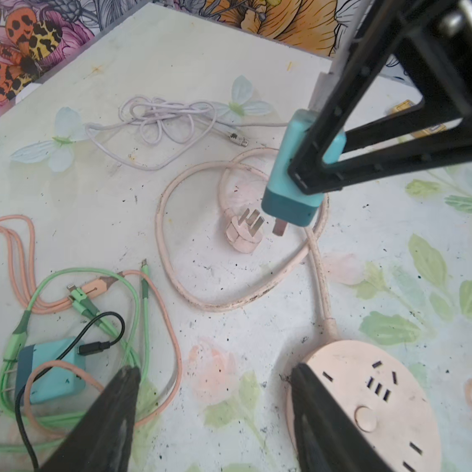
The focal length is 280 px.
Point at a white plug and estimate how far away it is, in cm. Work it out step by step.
Location: (243, 233)
Endpoints: (231, 218), (261, 240)
Apparent size = √((261 − 231)² + (240 − 218)²) = 37 px
Physical size ≈ 3.6 cm
Depth = focal length × physical size / apparent size = 280 × 3.6 / 37 = 27.2 cm
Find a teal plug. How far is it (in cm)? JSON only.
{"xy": [290, 205], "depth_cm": 13.7}
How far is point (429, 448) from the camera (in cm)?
19.5
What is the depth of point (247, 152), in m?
0.352
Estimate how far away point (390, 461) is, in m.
0.192
